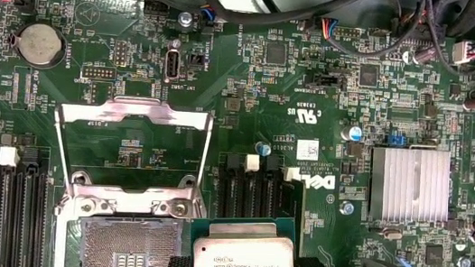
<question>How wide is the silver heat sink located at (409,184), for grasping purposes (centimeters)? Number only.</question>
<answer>4.6</answer>
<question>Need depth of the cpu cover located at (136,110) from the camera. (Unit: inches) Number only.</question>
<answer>7.3</answer>
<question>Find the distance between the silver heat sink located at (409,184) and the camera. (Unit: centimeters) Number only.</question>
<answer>20.2</answer>
